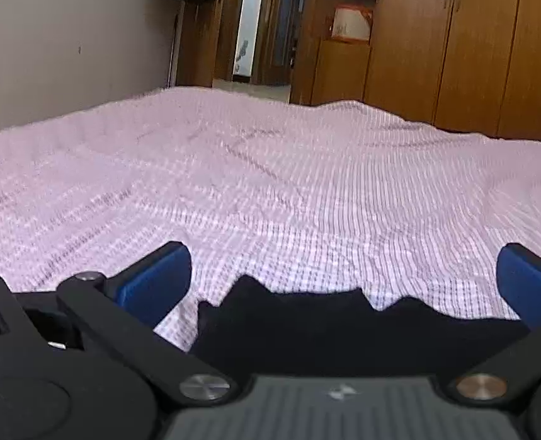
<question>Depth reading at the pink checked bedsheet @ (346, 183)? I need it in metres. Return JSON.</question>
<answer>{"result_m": 0.800}</answer>
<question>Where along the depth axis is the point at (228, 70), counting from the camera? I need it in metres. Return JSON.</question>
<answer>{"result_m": 4.302}</answer>
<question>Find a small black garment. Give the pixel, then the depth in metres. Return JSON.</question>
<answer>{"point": [346, 325], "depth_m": 0.372}</answer>
